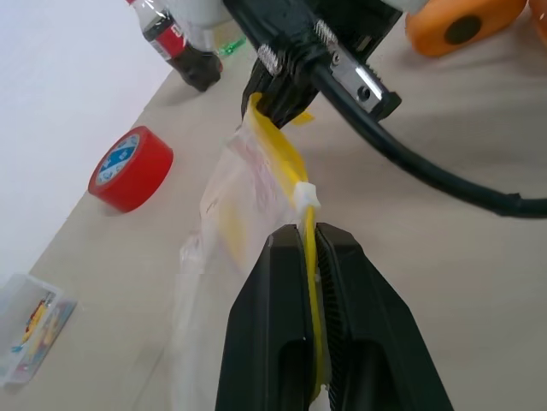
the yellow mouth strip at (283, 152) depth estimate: 5.1 inches
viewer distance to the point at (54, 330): 14.6 inches
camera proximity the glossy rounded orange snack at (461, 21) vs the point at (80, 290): the glossy rounded orange snack at (461, 21)
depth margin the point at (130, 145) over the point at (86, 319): 3.2 inches
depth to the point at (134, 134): 17.6 inches
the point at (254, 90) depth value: 6.7 inches
